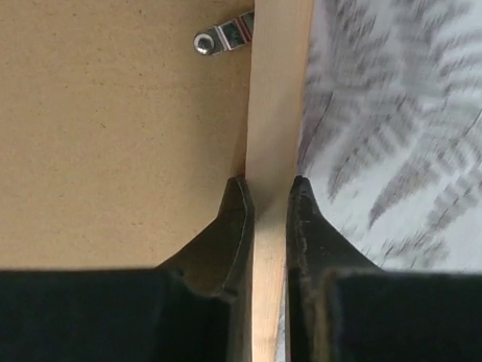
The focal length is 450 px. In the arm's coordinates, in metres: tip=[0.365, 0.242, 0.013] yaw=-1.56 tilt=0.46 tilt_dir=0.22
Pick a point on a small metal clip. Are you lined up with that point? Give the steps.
Small metal clip: pixel (227, 37)
Spot straight below the gripper: (272, 178)
Error right in the picture ≈ -0.012 m
Error up in the picture ≈ 0.049 m
Picture right, in the arm's axes = (cos(yaw), sin(yaw)) = (cos(-1.56), sin(-1.56)) = (0.011, -1.000)
Picture up, in the arm's axes = (-sin(yaw), cos(yaw)) = (1.000, 0.011)
Move = error right * picture right + error up * picture up = -0.012 * (0.011, -1.000) + 0.049 * (1.000, 0.011) = (0.049, 0.013) m
New position = tip + move = (0.365, 0.242) + (0.049, 0.013) = (0.414, 0.255) m
Length of the move = sqrt(0.049^2 + 0.013^2) = 0.051 m
Lined up (within 0.02 m)? 0.051 >= 0.02, so no
